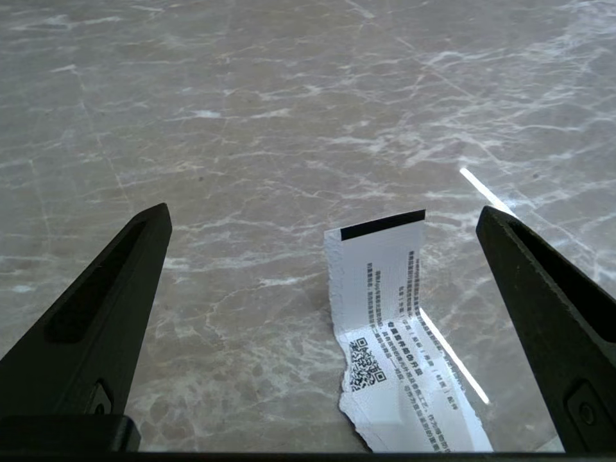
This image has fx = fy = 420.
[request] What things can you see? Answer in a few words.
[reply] Gripper fingers, torn printed paper, marbled surface
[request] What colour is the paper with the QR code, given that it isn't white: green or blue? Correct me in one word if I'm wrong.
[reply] White
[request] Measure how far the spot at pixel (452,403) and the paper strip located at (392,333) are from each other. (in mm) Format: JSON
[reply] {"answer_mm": 31}
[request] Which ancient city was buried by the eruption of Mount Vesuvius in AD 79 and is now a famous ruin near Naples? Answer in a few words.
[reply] Pompeii
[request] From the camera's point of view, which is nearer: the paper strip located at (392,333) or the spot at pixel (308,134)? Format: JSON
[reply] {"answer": "paper strip located at (392,333)"}
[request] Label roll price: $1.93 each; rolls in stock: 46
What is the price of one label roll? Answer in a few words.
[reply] $1.93
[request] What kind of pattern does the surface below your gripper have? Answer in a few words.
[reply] Greyish marble with pale veins
